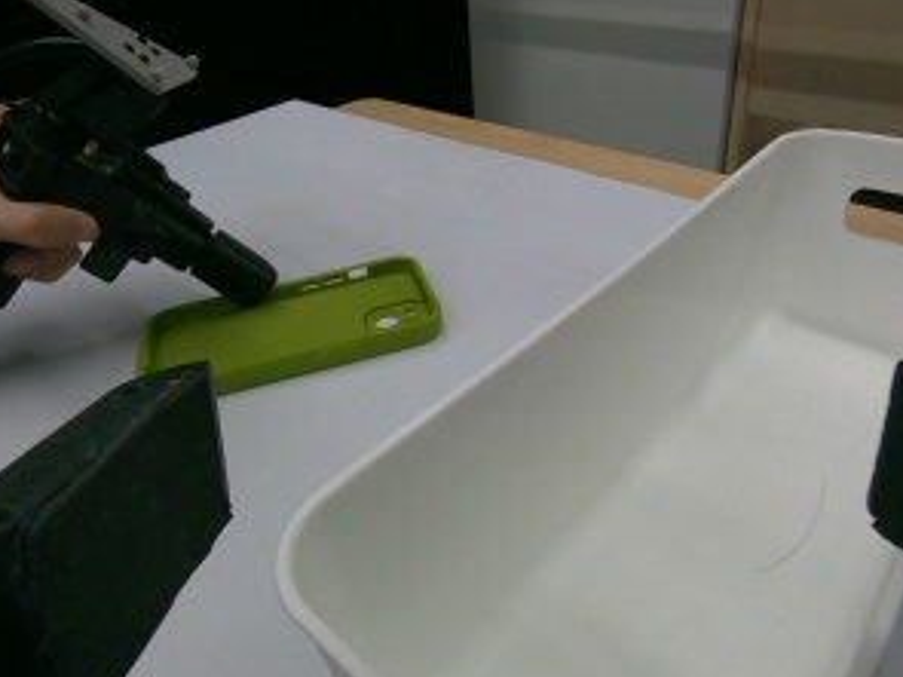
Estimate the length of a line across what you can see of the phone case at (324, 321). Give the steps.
True span ~ 15.3 cm
Edge pixels: (140, 364), (432, 296)
Apparent span = sqrt((432 - 140)**2 + (364 - 296)**2) = 300 px
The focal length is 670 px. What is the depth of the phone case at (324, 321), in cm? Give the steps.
Depth = focal length * true span / apparent span = 670 * 15.3 / 300 = 34.2 cm
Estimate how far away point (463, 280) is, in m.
0.389
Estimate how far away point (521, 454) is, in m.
0.188
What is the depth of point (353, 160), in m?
0.565
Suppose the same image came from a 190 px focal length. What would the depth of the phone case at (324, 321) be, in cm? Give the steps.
Depth = focal length * true span / apparent span = 190 * 15.3 / 300 = 9.7 cm
